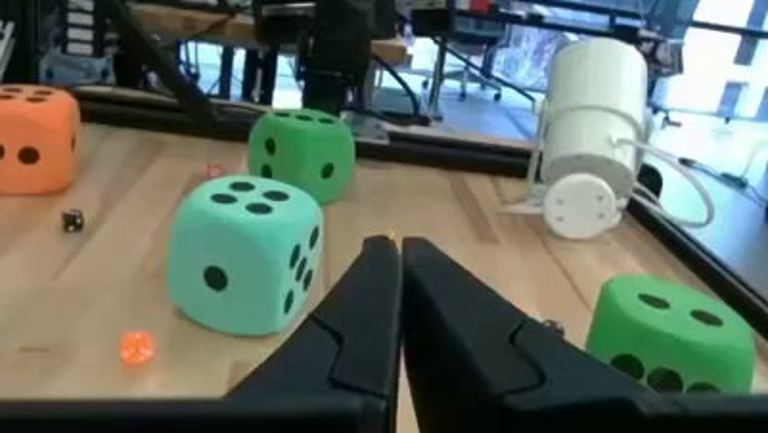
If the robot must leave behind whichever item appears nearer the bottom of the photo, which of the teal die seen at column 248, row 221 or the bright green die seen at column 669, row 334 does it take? The teal die
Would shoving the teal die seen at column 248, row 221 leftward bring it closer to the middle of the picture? No
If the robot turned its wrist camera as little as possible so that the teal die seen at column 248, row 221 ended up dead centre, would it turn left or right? Left
